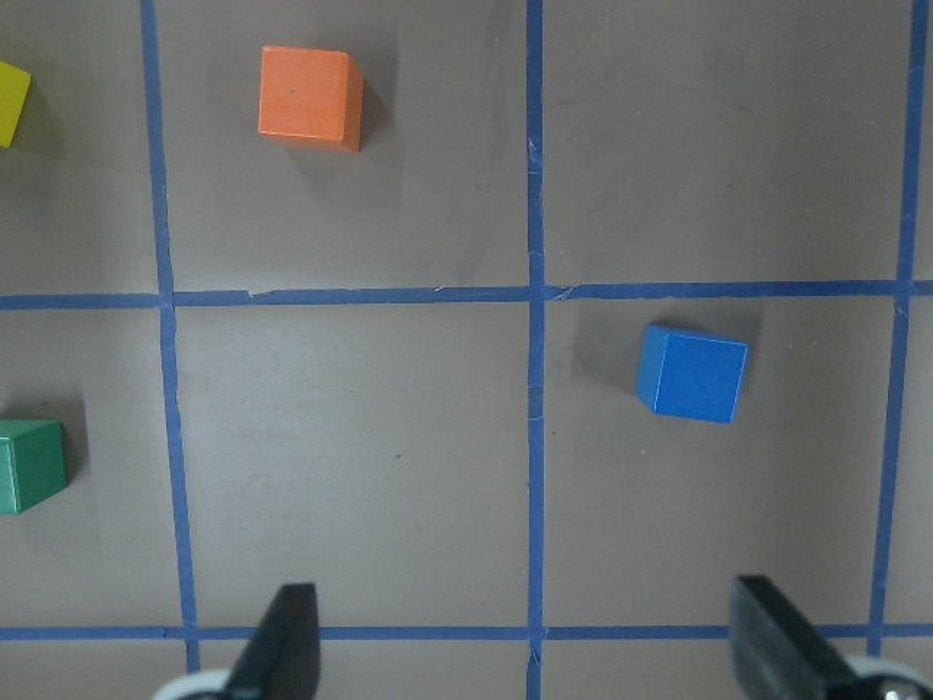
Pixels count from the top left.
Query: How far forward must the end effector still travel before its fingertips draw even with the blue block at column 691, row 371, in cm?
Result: 23.8 cm.
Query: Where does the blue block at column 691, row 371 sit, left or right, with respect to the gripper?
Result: Right.
